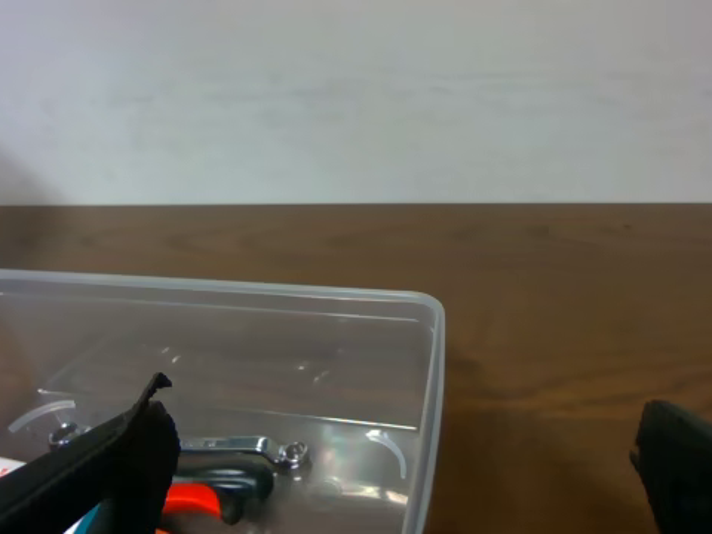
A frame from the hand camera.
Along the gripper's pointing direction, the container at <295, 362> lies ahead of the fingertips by 7.0 in.
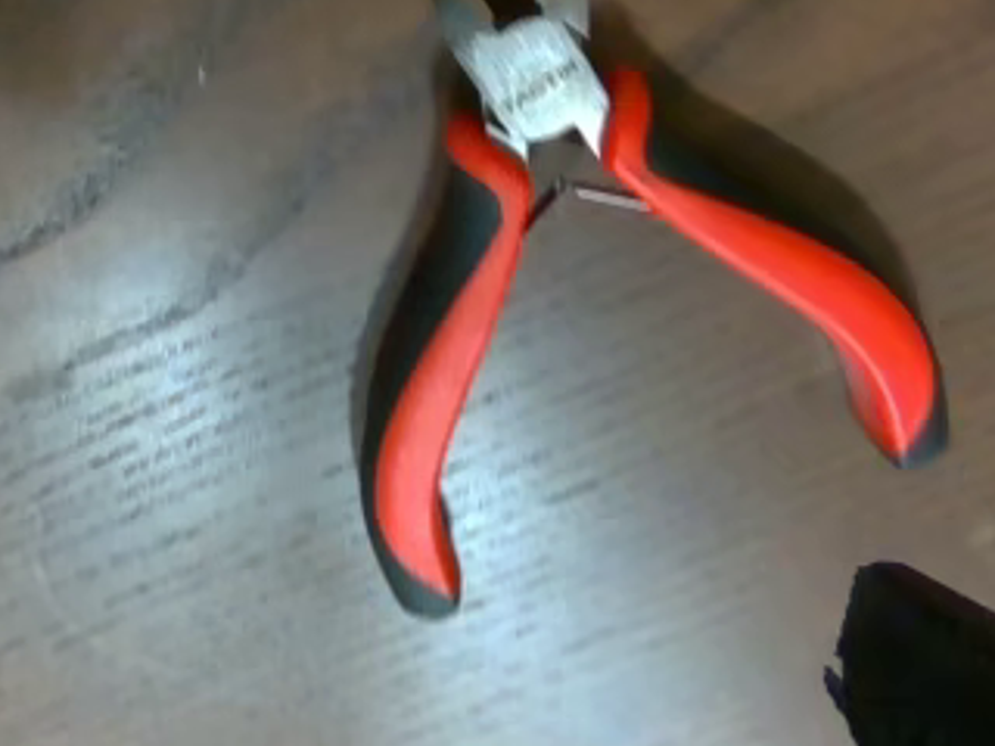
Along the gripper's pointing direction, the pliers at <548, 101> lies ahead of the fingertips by 1.9 in.
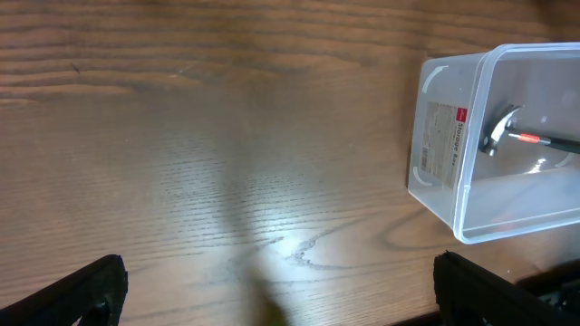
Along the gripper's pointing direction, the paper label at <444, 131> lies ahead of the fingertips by 8.1 in.
